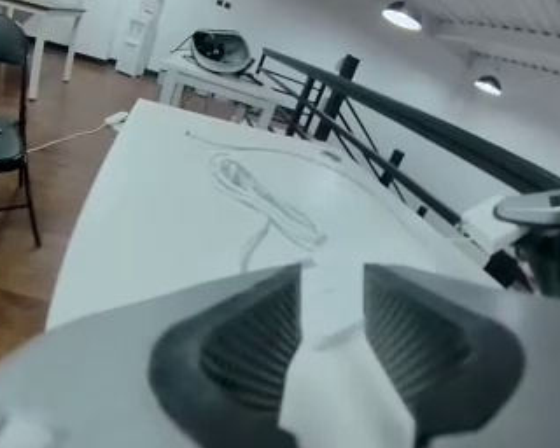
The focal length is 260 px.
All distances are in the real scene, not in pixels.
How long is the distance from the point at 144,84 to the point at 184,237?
347.4 cm

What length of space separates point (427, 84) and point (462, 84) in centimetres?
104.5

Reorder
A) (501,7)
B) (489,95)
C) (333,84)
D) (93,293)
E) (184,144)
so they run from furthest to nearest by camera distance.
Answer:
(489,95) > (501,7) > (333,84) > (184,144) > (93,293)

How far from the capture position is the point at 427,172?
4.756 meters

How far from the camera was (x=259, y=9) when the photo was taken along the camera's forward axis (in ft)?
9.381

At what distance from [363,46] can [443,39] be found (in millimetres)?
1852

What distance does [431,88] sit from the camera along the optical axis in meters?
4.205

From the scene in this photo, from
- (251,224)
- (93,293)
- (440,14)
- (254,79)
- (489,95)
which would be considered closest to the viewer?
(93,293)

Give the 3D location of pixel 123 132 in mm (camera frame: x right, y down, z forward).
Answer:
(-267, -136, 399)

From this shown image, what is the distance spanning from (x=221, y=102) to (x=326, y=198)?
1830 mm

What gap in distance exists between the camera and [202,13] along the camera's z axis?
2.766 metres

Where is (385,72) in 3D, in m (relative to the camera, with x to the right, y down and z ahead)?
(1.848, -2.582, 3.820)

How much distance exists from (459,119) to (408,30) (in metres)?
2.300

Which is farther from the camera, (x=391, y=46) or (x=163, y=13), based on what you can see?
(x=391, y=46)

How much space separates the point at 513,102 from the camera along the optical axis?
3463 millimetres

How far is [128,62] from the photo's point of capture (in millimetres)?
2798

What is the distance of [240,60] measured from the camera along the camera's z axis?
1200mm

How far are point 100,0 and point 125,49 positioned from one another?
735mm

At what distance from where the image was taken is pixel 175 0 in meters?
2.579

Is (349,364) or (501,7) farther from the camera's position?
(501,7)

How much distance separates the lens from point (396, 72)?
3.847m

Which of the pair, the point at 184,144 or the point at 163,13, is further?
the point at 163,13

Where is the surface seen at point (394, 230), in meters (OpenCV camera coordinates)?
(0.209, 0.019, 0.470)
